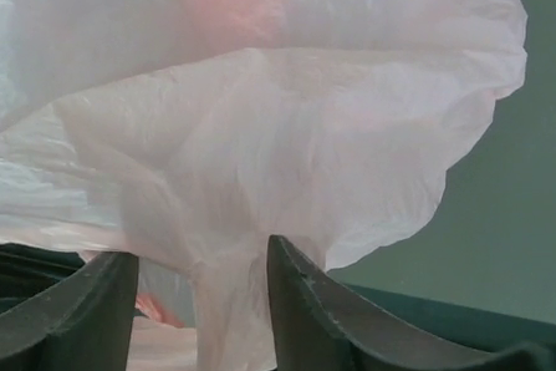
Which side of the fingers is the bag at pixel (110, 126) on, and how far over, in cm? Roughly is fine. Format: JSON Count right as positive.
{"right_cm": -3}
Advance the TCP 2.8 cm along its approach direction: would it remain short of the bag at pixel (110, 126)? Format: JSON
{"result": true}
